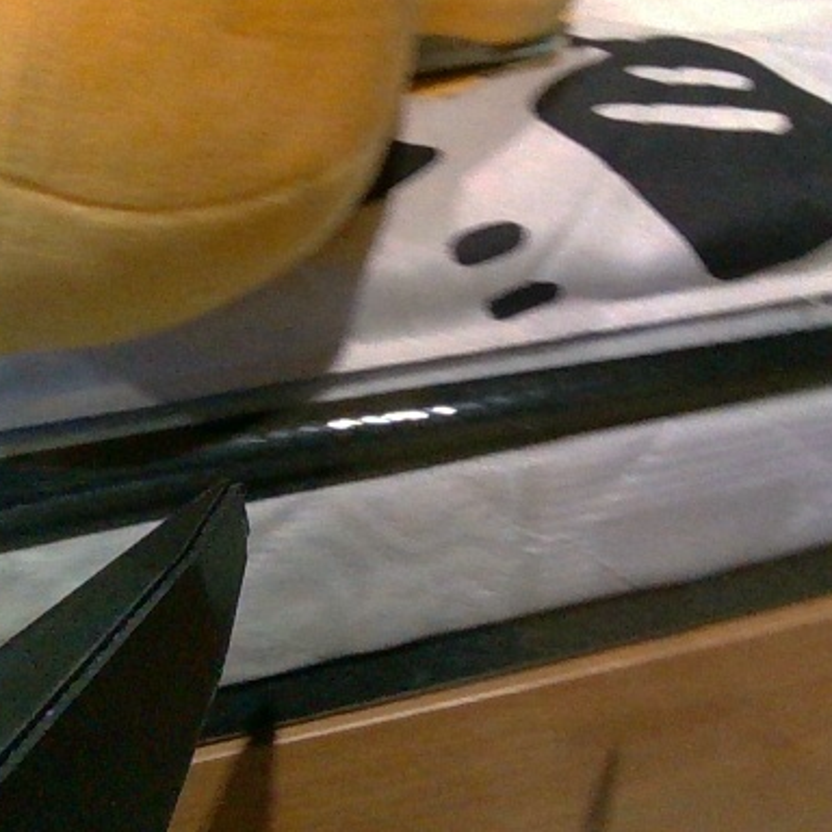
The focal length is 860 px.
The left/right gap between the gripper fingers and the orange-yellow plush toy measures 5.0 centimetres to the left.
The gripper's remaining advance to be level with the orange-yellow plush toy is 2.0 centimetres.
